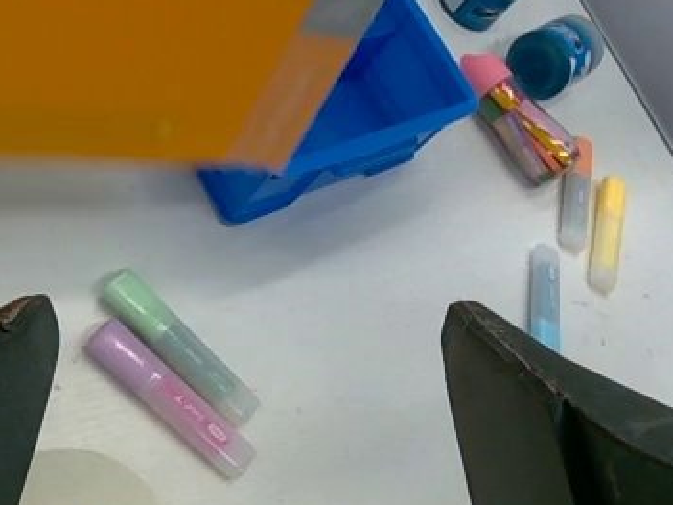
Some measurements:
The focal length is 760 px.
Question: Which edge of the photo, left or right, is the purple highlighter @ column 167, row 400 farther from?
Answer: right

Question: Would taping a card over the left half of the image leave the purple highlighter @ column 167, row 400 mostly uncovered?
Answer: no

